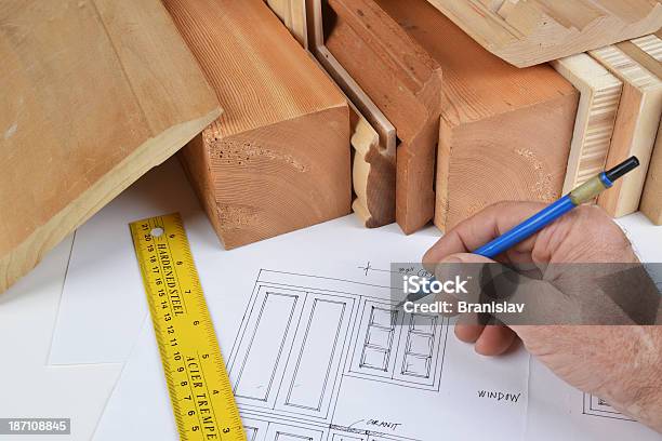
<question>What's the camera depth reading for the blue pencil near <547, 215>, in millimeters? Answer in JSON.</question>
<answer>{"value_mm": 616}</answer>
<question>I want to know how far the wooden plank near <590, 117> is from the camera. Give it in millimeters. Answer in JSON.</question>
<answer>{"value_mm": 690}</answer>
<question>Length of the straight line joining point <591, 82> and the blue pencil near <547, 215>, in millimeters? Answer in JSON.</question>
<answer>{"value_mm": 108}</answer>
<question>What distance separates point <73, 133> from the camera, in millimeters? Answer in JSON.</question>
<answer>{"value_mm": 703}</answer>
